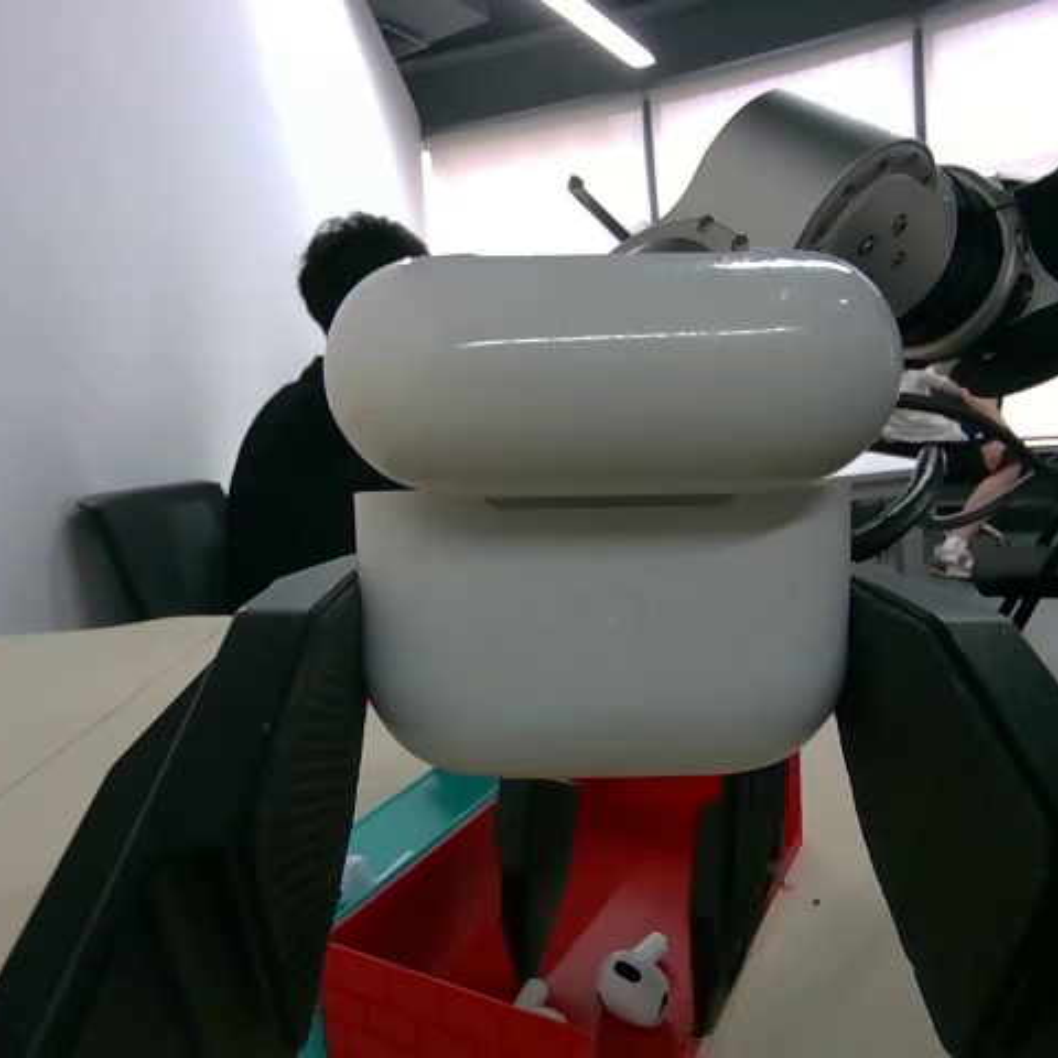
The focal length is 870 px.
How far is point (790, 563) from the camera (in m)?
0.084
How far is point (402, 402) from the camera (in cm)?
7.5
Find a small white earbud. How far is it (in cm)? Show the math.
Position in the image: (633, 986)
Opposite edges: (598, 979), (666, 979)
Span in pixels = 666 - 598 = 68 px
Real span ≈ 1.8 cm
Depth = focal length × real span / span in pixels = 870 × 1.8 / 68 = 23.0 cm
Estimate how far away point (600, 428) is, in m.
0.076
